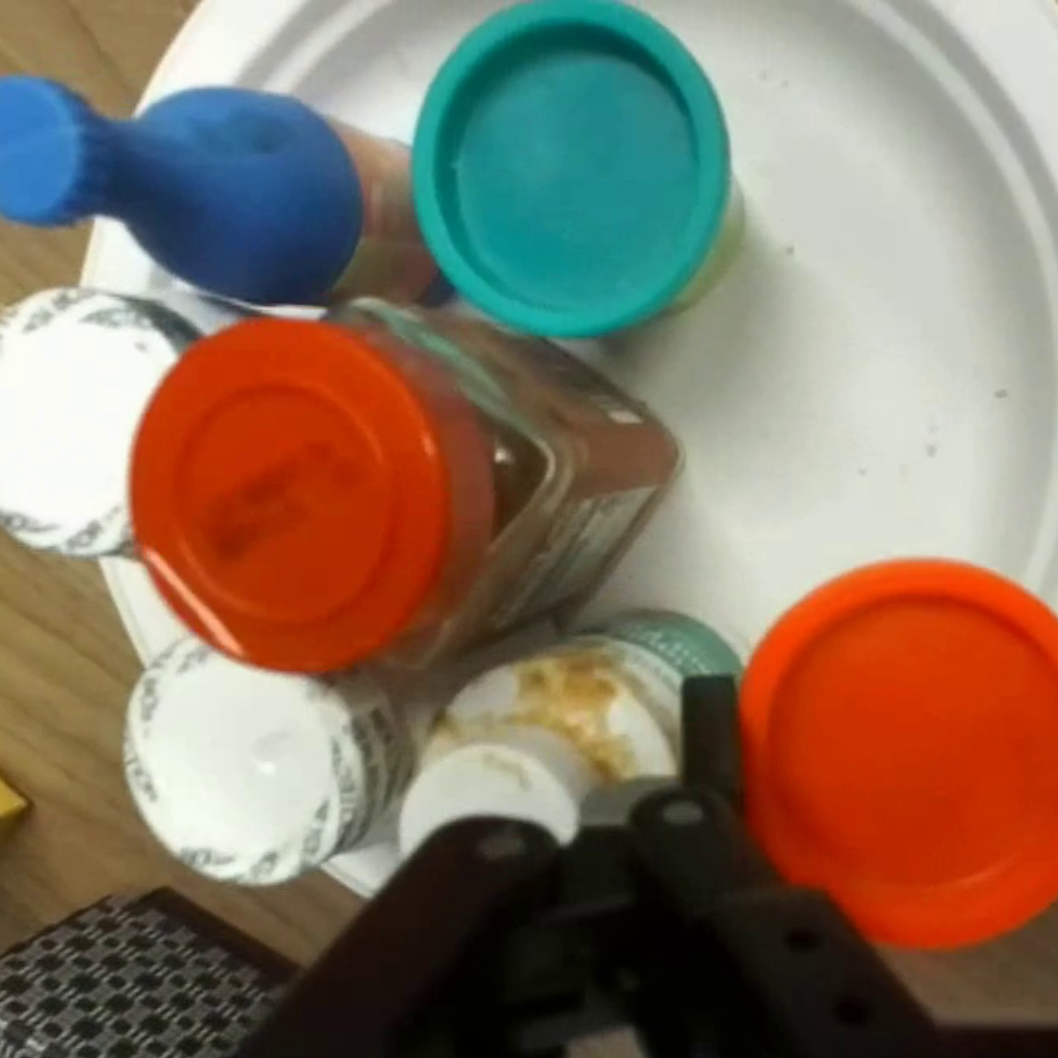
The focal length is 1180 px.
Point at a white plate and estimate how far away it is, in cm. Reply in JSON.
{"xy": [931, 307], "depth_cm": 22.6}
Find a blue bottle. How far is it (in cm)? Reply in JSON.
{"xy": [245, 195], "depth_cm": 17.3}
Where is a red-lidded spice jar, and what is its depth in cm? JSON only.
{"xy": [292, 492], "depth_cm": 14.2}
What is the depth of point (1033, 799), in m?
0.156
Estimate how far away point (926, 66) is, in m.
0.212
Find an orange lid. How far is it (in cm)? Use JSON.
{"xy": [921, 752], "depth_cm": 15.9}
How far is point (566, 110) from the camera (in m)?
0.185
